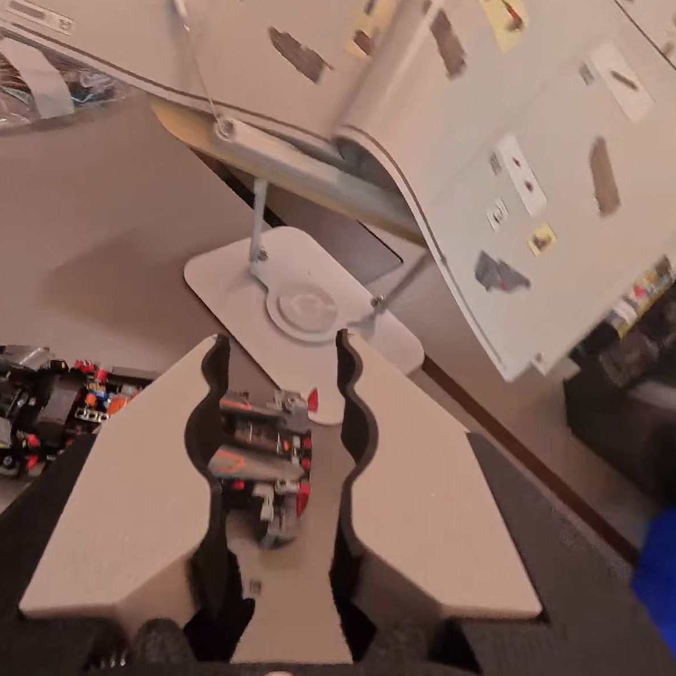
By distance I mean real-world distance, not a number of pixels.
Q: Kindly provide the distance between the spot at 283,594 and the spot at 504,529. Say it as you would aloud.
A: twenty-eight centimetres
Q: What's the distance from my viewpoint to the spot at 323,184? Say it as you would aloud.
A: thirty-one centimetres
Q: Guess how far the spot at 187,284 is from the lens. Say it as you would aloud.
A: forty-five centimetres
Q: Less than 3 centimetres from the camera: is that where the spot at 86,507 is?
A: no
